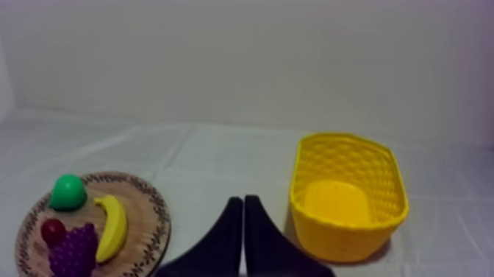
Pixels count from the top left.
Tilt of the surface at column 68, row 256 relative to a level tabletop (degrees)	21
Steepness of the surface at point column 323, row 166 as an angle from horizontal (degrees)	81
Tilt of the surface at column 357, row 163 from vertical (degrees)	8
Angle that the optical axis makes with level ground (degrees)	34
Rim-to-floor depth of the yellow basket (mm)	105
